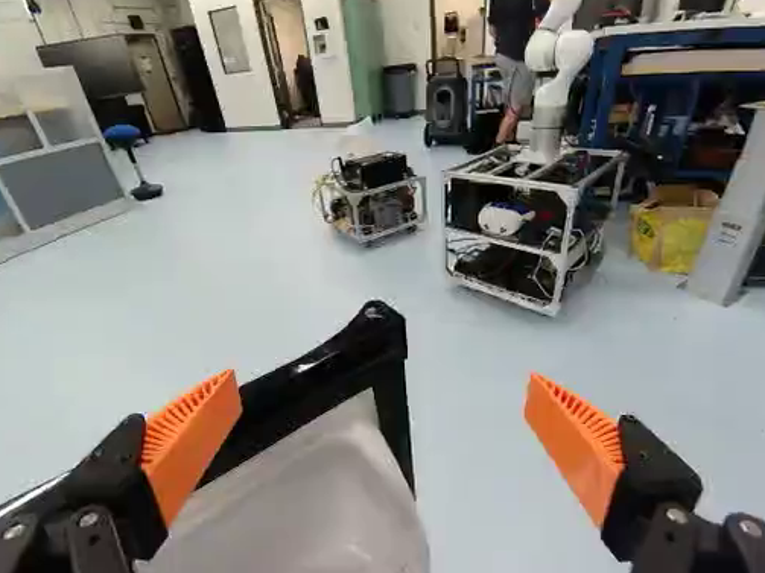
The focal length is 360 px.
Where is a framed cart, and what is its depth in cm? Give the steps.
Pixel: (533, 265)
Edge pixels: (533, 309), (536, 169)
Size in the image = √((536 − 533)² + (309 − 169)²) = 140 px
Actual size ≈ 54.3 cm
Depth = focal length × actual size / size in the image = 360 × 54.3 / 140 = 139.6 cm
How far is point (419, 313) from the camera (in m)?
1.608
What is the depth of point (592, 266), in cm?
166.9
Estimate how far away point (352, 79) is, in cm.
612.8
